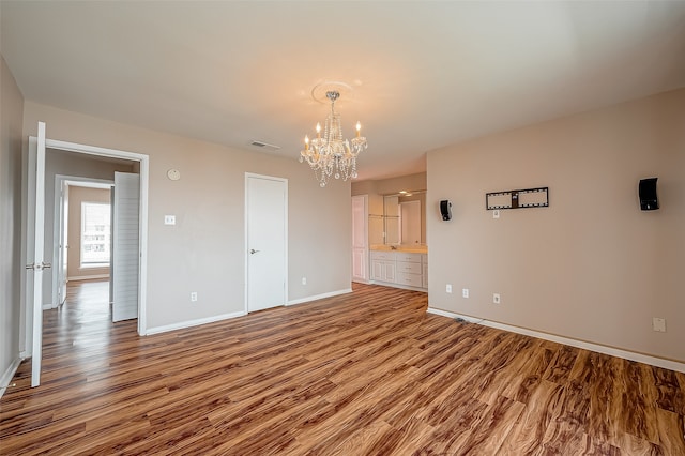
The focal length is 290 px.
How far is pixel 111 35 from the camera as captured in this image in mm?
1884

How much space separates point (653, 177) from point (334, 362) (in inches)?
139

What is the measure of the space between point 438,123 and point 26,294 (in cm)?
467

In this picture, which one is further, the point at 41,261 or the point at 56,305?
the point at 56,305

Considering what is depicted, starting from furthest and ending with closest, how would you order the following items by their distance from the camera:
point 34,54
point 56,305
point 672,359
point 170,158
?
point 56,305, point 170,158, point 672,359, point 34,54

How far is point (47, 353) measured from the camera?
117 inches

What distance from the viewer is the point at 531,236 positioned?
3.47m

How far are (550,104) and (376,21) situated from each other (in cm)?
222

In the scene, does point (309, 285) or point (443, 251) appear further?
point (309, 285)

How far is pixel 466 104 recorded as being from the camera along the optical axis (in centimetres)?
290

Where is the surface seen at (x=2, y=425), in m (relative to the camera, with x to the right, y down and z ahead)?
(-2.20, 1.28, 1.86)

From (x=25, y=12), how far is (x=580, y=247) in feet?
16.2

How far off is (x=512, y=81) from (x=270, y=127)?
2566 millimetres

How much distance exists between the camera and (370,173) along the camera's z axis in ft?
20.7

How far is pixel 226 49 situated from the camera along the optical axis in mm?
2016

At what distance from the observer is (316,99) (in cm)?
273

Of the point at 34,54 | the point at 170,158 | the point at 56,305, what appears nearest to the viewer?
the point at 34,54

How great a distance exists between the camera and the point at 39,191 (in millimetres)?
2322

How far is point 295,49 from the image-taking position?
2.01 meters

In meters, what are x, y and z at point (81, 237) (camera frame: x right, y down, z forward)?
(-6.88, 0.24, 7.57)

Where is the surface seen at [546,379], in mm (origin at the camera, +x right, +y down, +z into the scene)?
(1741, 1293, 2447)

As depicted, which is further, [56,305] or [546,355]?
[56,305]

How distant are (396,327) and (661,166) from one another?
3.17 meters
